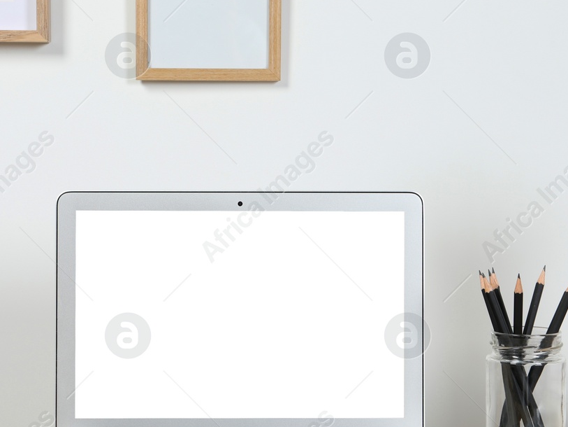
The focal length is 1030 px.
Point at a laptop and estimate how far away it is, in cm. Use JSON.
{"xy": [242, 351], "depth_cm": 91.1}
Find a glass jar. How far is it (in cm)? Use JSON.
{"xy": [525, 404], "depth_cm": 90.4}
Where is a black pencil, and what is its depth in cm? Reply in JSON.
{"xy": [510, 397], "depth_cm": 90.7}
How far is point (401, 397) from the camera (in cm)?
90.8
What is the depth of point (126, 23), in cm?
105.6
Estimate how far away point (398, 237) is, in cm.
91.7
